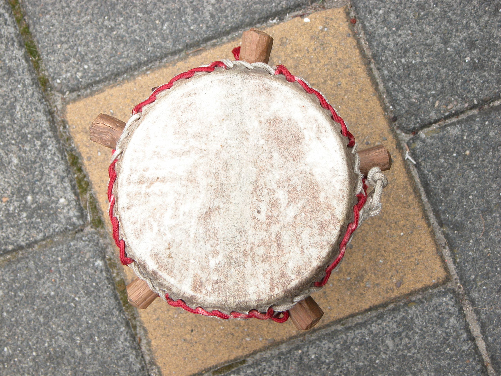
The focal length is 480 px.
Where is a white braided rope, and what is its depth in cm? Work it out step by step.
Position in the image: (366, 209)
Endpoints: (111, 159), (379, 201)
Apparent size = √((379 - 111)² + (201 - 159)²) = 271 px
Real size ≈ 20.8 cm
Depth = focal length × real size / apparent size = 480 × 20.8 / 271 = 36.8 cm
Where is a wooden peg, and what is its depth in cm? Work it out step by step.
Position in the image: (106, 130)
Endpoints: (88, 130), (122, 130)
Apparent size = 122 - 88 = 34 px
Real size ≈ 2.8 cm
Depth = focal length × real size / apparent size = 480 × 2.8 / 34 = 39.5 cm
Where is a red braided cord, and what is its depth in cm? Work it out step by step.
Position in the image: (348, 229)
Endpoints: (228, 317), (238, 46)
Apparent size = √((238 - 228)² + (317 - 46)²) = 271 px
Real size ≈ 20.5 cm
Depth = focal length × real size / apparent size = 480 × 20.5 / 271 = 36.3 cm
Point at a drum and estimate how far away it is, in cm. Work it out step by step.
Position in the image: (236, 191)
Endpoints: (152, 289), (320, 95)
Apparent size = √((320 - 152)² + (289 - 95)²) = 257 px
Real size ≈ 18.9 cm
Depth = focal length × real size / apparent size = 480 × 18.9 / 257 = 35.3 cm
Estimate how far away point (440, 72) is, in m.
0.48
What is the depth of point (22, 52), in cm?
50.0
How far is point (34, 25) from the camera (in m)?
0.50
